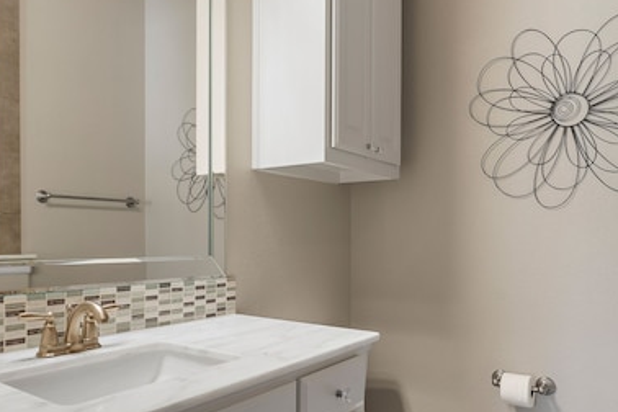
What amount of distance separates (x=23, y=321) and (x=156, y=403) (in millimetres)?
565

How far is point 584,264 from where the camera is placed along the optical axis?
192 cm

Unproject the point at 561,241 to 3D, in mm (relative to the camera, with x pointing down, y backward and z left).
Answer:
(138, -1961, -931)

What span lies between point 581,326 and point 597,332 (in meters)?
0.05

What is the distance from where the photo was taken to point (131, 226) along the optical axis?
146 centimetres

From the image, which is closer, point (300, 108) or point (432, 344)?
point (300, 108)

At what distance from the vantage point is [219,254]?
5.61ft

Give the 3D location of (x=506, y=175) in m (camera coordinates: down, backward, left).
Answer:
(-0.11, -2.09, -0.77)

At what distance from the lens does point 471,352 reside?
2.11m

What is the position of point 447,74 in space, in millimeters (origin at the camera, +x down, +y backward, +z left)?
(-544, -2242, -572)

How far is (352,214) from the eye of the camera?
246cm

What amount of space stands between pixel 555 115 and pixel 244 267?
129 cm

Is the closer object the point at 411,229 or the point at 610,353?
the point at 610,353

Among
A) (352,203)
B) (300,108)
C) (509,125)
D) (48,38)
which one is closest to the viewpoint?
(48,38)

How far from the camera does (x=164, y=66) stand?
1610mm

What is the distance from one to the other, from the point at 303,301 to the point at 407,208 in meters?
0.63

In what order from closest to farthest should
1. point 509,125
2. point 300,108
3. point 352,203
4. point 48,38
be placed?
point 48,38
point 300,108
point 509,125
point 352,203

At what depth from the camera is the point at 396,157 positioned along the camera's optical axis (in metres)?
2.14

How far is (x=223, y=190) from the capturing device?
1734mm

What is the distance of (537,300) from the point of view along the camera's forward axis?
78.5 inches

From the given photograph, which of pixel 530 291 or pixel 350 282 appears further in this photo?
pixel 350 282

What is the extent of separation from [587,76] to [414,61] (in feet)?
2.20

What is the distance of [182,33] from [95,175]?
593mm
